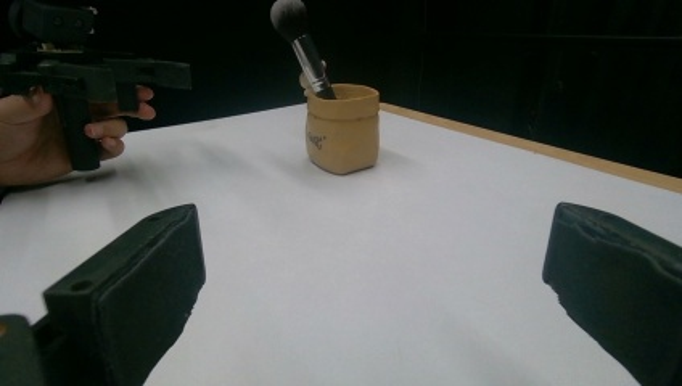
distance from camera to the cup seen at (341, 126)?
Maybe 13.3 in.
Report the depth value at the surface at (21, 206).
About 12.2 in from the camera.
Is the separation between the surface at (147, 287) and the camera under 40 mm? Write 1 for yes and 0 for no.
0
